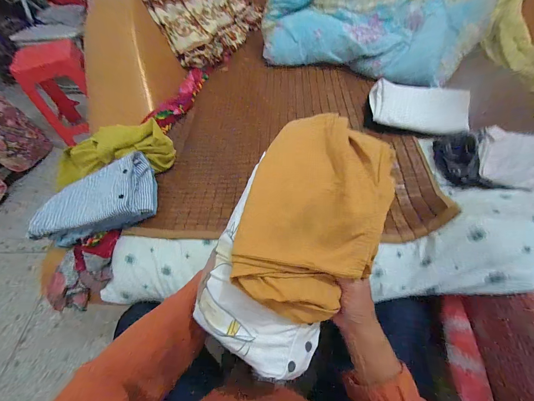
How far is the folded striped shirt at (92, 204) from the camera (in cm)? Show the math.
Edges: (28, 236), (155, 176)
Physical span ≈ 34.6 cm
Span in the image = sqrt((155 - 28)^2 + (236 - 176)^2) = 140 px
Focal length ≈ 240 px
Depth = focal length * physical span / span in the image = 240 * 34.6 / 140 = 59.3 cm
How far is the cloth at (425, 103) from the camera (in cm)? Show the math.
Edges: (368, 101), (468, 115)
Physical span ≈ 30.0 cm
Span in the image = sqrt((468 - 368)^2 + (115 - 101)^2) = 101 px
Depth = focal length * physical span / span in the image = 240 * 30.0 / 101 = 71.3 cm
